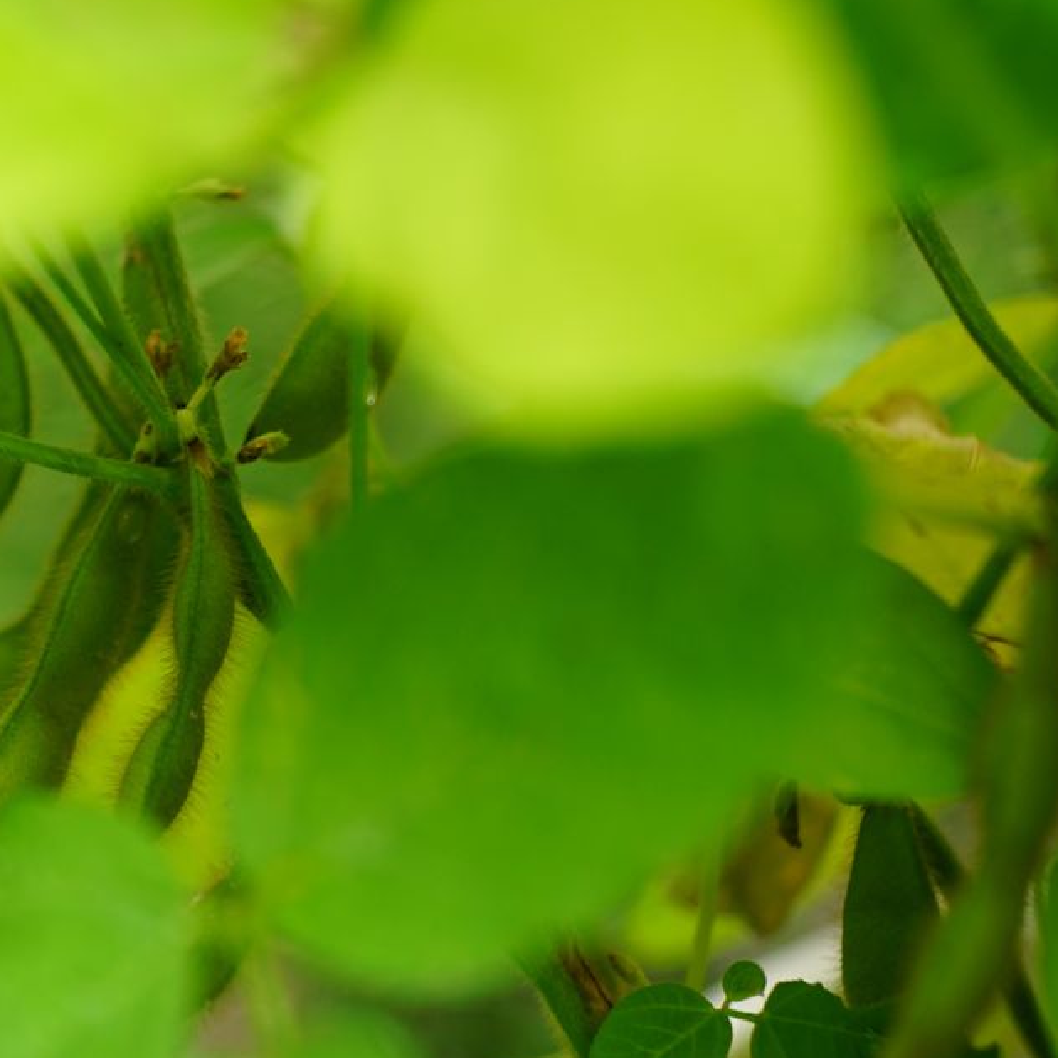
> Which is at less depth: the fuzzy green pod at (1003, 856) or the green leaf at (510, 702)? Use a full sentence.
Of the fuzzy green pod at (1003, 856) and the green leaf at (510, 702), nearest the camera position is the green leaf.
